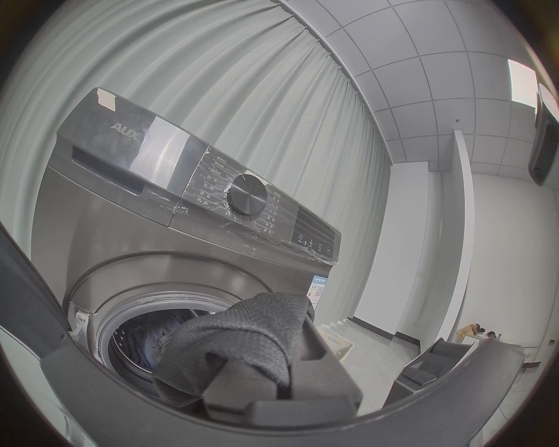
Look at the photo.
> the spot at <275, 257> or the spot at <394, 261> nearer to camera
spot at <275, 257>
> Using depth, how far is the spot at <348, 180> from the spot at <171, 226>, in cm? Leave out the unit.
152.2
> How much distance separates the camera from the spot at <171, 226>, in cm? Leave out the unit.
16.3
